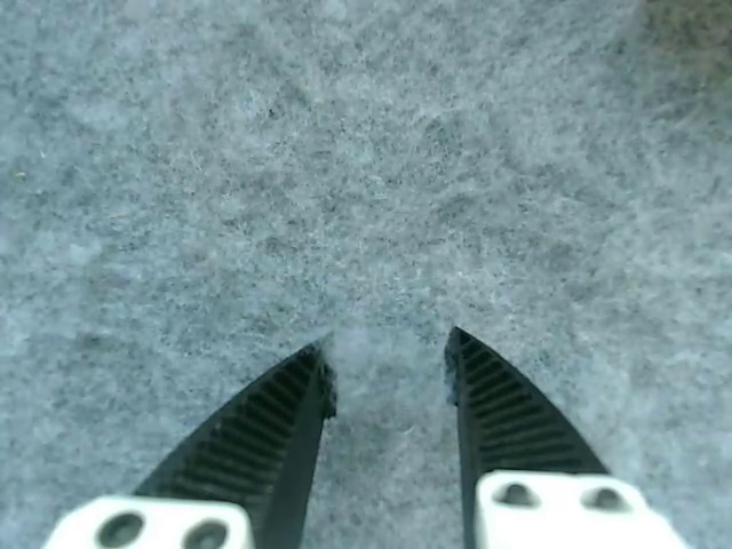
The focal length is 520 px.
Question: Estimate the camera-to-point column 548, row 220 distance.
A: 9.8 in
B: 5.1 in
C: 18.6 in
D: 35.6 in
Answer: B: 5.1 in

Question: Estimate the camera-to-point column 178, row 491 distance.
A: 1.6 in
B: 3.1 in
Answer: B: 3.1 in

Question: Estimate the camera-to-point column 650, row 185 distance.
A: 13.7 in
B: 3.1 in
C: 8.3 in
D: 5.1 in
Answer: D: 5.1 in

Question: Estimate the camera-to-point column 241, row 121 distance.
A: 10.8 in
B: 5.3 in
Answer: B: 5.3 in

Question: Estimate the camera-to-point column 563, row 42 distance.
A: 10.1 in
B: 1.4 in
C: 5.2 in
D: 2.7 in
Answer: C: 5.2 in

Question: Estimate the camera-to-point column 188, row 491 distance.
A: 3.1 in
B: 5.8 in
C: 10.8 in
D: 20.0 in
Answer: A: 3.1 in

